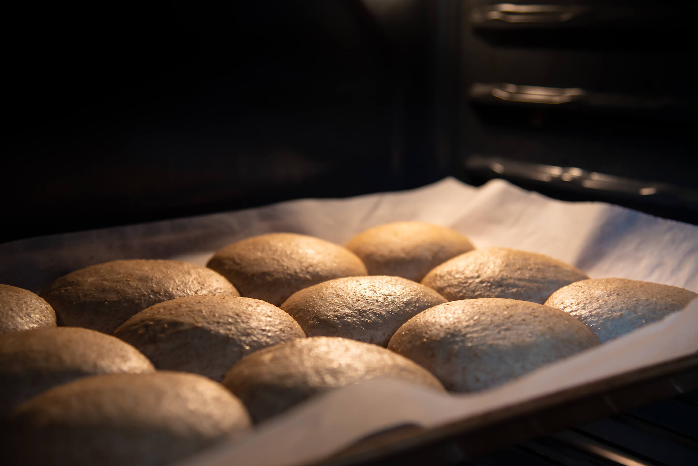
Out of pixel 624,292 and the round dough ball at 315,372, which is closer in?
round dough ball at 315,372

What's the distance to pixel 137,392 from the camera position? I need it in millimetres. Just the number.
361

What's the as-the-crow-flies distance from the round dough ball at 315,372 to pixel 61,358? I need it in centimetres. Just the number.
11.6

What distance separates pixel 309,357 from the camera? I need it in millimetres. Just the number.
399

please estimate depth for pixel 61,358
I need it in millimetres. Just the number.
399

